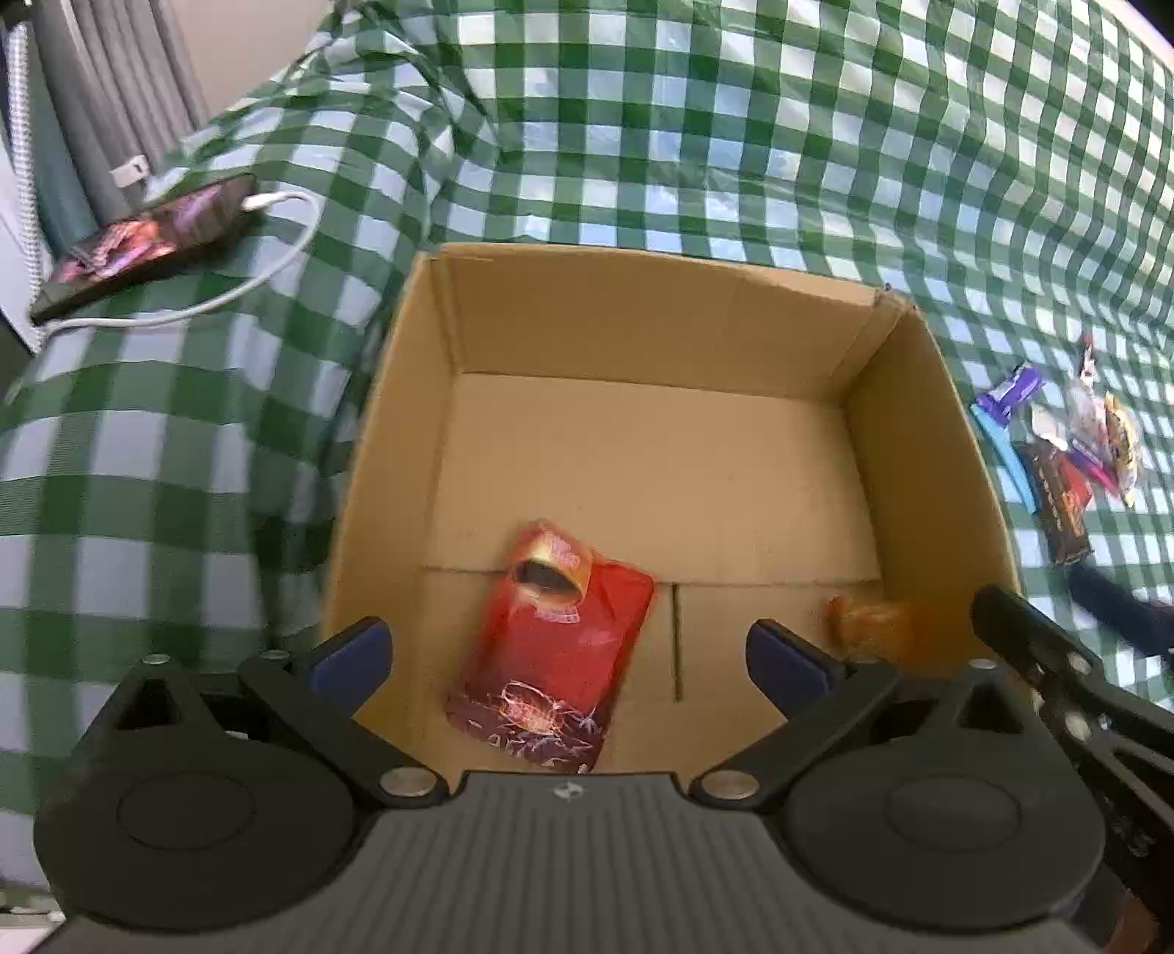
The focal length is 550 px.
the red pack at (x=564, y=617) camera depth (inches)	10.5
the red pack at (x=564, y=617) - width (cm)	7.4
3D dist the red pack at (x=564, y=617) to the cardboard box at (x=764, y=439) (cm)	17.2
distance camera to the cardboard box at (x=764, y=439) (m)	0.333
